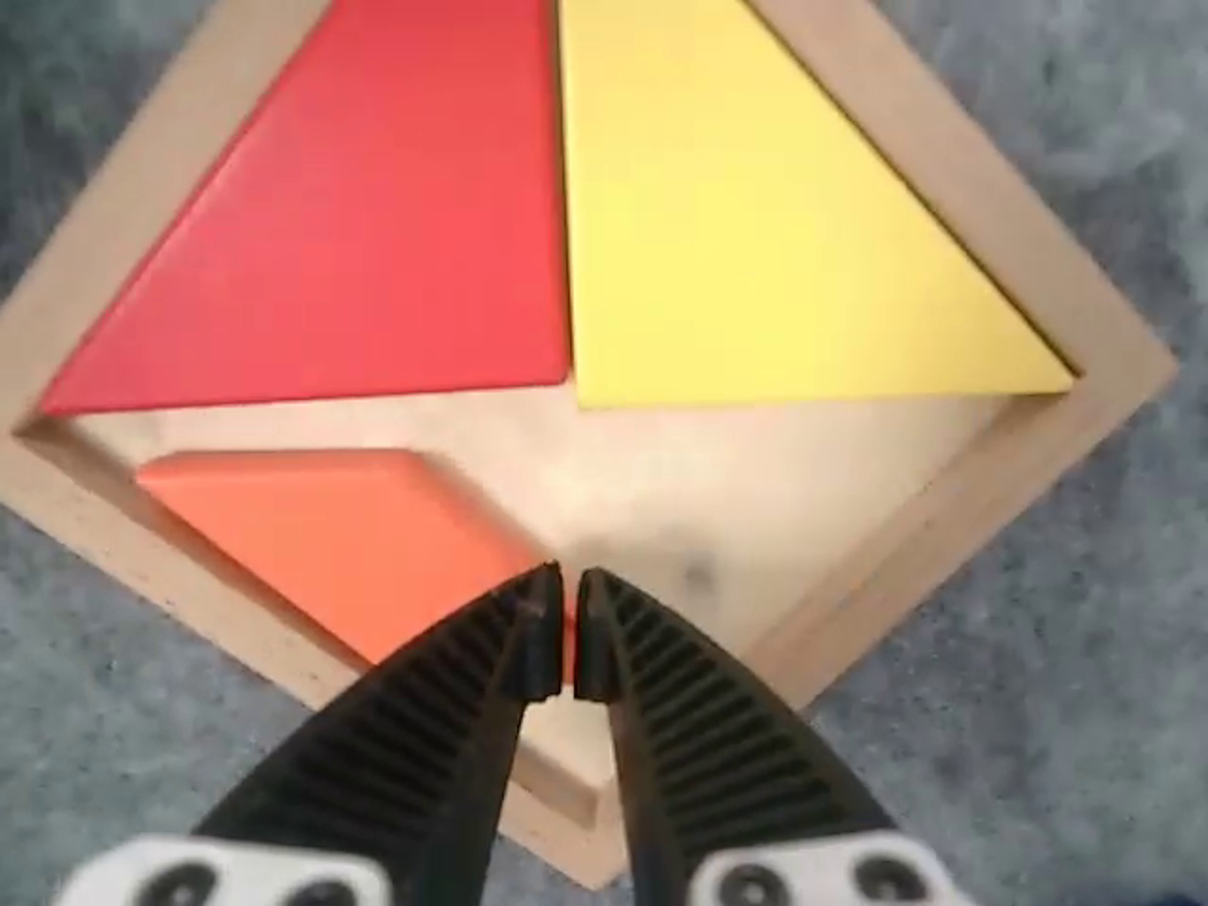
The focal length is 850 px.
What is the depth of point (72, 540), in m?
0.12
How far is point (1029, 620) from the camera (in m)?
0.14
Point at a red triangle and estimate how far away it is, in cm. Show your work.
Location: (380, 248)
Edges: (288, 65), (308, 399)
Apparent size = √((308 − 288)² + (399 − 65)²) = 335 px
True size ≈ 4.0 cm
Depth = focal length × true size ÷ apparent size = 850 × 4.0 ÷ 335 = 10.1 cm
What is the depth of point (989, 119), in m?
0.12
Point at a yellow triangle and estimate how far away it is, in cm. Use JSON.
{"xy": [755, 227], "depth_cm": 10.8}
